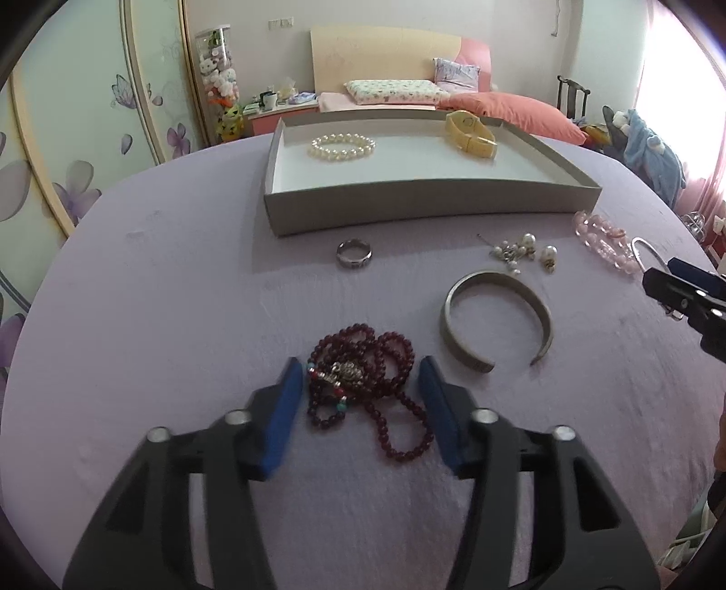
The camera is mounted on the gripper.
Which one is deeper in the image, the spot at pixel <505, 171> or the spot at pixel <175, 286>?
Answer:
The spot at pixel <505, 171>
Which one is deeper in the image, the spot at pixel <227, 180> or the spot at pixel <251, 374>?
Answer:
The spot at pixel <227, 180>
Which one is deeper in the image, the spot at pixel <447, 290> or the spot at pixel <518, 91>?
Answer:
The spot at pixel <518, 91>
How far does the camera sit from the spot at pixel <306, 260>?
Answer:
Approx. 17.2 centimetres
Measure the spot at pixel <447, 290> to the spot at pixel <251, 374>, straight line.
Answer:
Approx. 11.6 centimetres
